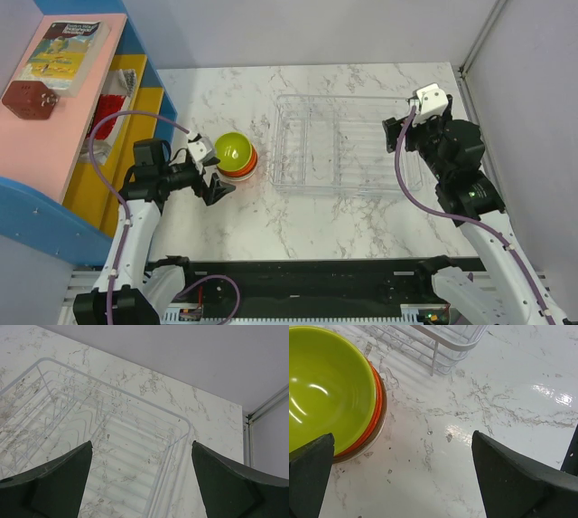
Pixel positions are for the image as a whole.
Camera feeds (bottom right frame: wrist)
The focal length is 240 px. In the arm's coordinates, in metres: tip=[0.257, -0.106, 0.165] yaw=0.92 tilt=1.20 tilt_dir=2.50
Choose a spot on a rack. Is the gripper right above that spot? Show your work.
Rack: at (450, 343)
Where the gripper would land: (408, 463)
Error right in the picture ≈ 0.042 m
Error up in the picture ≈ 0.095 m
Picture right, in the arm's axes = (cos(yaw), sin(yaw)) = (cos(0.92), sin(0.92)) = (0.606, 0.796)
Picture up, in the arm's axes = (-sin(yaw), cos(yaw)) = (-0.796, 0.606)
Move = error right * picture right + error up * picture up = 0.042 * (0.606, 0.796) + 0.095 * (-0.796, 0.606) = (-0.050, 0.091) m
Goal = tip + move = (0.257, -0.106) + (-0.050, 0.091) = (0.207, -0.015) m
Distance to move = sqrt((-0.050)^2 + 0.091^2) = 0.104 m
Lined up (within 0.02 m)? 0.104 >= 0.02, so no
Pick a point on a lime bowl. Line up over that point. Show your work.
Lime bowl: at (300, 386)
Where the gripper would land: (408, 463)
Error right in the picture ≈ -0.099 m
Error up in the picture ≈ 0.062 m
Picture right, in the arm's axes = (cos(yaw), sin(yaw)) = (cos(0.92), sin(0.92)) = (0.606, 0.796)
Picture up, in the arm's axes = (-sin(yaw), cos(yaw)) = (-0.796, 0.606)
Move = error right * picture right + error up * picture up = -0.099 * (0.606, 0.796) + 0.062 * (-0.796, 0.606) = (-0.109, -0.041) m
Goal = tip + move = (0.257, -0.106) + (-0.109, -0.041) = (0.148, -0.147) m
Distance to move = sqrt((-0.109)^2 + (-0.041)^2) = 0.116 m
Lined up before the move (within 0.02 m)? 0.116 >= 0.02, so no
